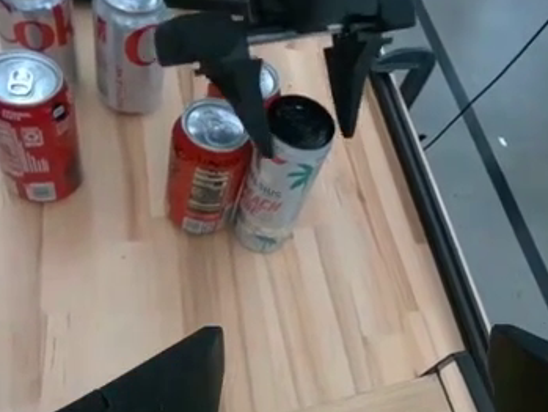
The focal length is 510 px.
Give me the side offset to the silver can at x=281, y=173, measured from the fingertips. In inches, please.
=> Left 1.5 in
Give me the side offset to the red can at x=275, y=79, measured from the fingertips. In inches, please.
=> Left 1.8 in
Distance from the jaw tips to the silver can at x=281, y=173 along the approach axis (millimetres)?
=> Roughly 298 mm
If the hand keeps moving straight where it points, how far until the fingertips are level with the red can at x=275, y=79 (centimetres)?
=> Roughly 38.3 cm
